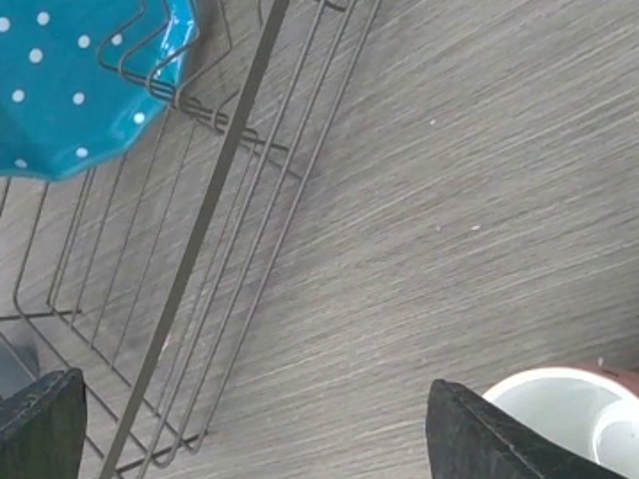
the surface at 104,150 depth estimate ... 0.50 m
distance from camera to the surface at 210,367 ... 0.52 m
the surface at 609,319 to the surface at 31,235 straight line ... 0.51 m
